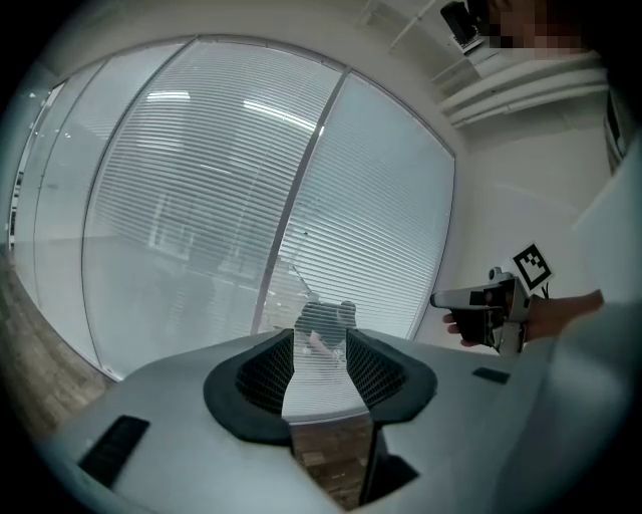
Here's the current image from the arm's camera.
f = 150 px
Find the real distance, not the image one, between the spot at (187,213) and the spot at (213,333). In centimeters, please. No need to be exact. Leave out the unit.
55

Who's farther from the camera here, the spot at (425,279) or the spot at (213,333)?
spot at (425,279)

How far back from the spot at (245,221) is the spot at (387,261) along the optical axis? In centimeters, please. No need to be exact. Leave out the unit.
24

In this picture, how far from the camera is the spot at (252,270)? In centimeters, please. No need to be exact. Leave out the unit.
61

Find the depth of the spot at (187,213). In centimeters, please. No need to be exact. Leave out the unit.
50

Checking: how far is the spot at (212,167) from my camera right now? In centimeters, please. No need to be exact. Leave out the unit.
50

